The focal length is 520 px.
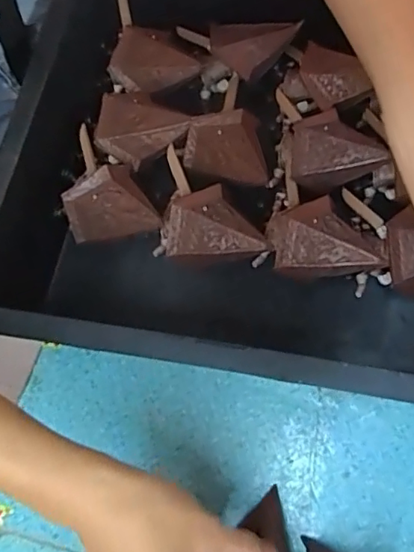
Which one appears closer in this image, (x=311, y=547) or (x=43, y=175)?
(x=311, y=547)

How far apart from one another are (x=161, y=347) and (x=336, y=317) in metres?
0.142

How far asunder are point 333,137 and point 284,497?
0.858 ft

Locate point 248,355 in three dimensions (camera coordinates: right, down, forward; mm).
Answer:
(28, 47, 331)

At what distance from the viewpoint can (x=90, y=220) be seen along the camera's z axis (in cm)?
40.5

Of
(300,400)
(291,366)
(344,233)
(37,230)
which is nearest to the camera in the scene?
(291,366)

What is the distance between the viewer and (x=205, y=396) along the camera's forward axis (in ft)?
1.372

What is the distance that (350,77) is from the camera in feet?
1.281

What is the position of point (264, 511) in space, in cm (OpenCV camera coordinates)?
(4.4, 16.2, 39.0)

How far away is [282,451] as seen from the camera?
398 millimetres

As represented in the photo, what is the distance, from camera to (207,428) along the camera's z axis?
41.4 cm

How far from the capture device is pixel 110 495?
30.8 centimetres

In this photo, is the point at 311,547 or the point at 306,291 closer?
the point at 311,547

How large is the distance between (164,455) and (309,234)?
195mm

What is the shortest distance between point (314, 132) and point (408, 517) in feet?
0.925

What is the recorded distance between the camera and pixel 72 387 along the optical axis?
440mm

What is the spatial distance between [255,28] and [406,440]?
0.342 m

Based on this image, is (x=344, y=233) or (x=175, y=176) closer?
(x=344, y=233)

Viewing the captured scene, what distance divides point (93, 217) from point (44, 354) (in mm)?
122

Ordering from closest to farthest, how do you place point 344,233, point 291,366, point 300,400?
point 291,366
point 344,233
point 300,400

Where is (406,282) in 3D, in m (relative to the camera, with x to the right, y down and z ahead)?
(0.141, 0.003, 0.355)

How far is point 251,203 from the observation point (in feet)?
1.330

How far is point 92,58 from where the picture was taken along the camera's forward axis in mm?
452
